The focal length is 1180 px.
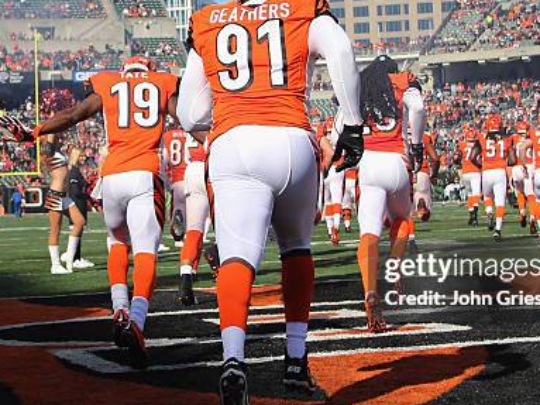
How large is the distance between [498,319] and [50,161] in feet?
26.1

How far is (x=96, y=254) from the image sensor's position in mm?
18299

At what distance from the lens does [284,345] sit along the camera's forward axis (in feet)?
23.8

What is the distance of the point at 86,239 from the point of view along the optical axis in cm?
2299

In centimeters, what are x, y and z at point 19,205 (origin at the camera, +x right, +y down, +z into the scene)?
(-781, 9, 3696)

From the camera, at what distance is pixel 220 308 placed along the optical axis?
5.00 m

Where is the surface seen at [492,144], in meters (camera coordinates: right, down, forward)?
(3.71, -0.96, 19.64)

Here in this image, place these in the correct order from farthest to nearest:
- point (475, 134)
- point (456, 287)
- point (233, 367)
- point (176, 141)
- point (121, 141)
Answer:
1. point (475, 134)
2. point (176, 141)
3. point (456, 287)
4. point (121, 141)
5. point (233, 367)

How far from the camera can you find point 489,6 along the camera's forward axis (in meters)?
62.0

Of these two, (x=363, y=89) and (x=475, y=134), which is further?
(x=475, y=134)

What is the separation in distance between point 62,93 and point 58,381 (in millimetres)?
7285

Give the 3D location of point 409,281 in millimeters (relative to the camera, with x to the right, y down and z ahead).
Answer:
(1156, 654, 9790)

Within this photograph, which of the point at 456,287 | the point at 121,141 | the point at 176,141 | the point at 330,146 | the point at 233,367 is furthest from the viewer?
the point at 176,141

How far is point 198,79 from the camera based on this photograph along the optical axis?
5365 millimetres

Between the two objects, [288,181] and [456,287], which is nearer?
[288,181]

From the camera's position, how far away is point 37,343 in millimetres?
7679

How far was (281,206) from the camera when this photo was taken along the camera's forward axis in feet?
17.2

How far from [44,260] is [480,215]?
13.1m

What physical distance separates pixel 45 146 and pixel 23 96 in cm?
3904

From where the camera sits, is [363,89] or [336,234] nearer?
[363,89]

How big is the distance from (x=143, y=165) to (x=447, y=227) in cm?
1533

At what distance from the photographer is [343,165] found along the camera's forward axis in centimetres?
536

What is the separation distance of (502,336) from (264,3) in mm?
3023
